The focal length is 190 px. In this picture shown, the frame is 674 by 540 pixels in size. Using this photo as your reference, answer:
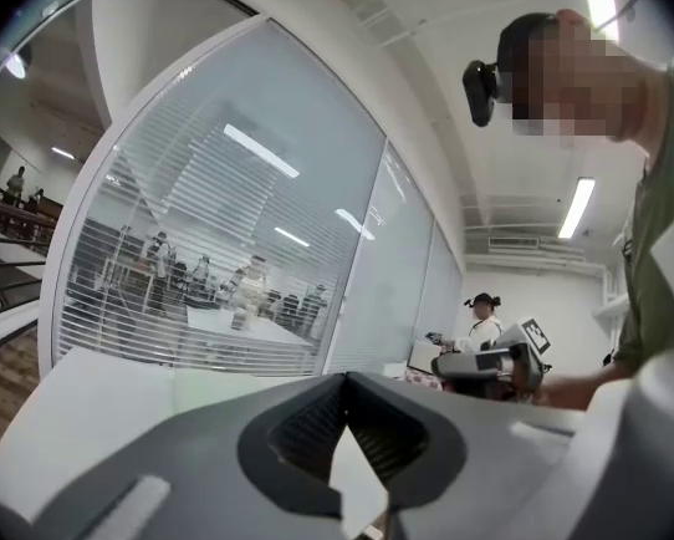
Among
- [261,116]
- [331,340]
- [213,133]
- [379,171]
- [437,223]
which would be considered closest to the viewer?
[213,133]

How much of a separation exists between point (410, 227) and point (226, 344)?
147.0 centimetres

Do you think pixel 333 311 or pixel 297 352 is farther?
pixel 333 311

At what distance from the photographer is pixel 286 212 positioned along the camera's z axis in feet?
2.360

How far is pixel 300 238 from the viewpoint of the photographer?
76.9 cm

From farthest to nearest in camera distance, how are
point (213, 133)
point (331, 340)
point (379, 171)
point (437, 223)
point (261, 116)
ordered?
point (437, 223), point (379, 171), point (331, 340), point (261, 116), point (213, 133)

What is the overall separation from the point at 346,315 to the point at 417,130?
1897 millimetres

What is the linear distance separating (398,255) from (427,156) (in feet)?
4.187

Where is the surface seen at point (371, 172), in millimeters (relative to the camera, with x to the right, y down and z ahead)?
(205, -597, 1071)

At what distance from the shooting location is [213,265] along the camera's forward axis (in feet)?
1.799

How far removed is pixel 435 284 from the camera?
6.598 ft

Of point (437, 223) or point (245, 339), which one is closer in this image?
point (245, 339)

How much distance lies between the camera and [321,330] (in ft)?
2.860

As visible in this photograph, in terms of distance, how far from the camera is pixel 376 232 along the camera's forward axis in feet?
3.655

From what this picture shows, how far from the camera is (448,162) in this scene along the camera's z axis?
7.437 ft

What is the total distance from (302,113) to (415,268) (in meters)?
1.383

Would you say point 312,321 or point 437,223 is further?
point 437,223

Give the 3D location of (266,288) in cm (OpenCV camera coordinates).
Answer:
(-26.5, 6.6, 68.2)

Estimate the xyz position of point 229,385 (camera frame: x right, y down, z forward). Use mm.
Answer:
(-361, 378, 509)

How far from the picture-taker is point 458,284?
2987 mm

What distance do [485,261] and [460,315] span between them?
45.06 inches

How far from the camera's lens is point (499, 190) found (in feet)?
7.174

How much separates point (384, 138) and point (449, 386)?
4.842ft
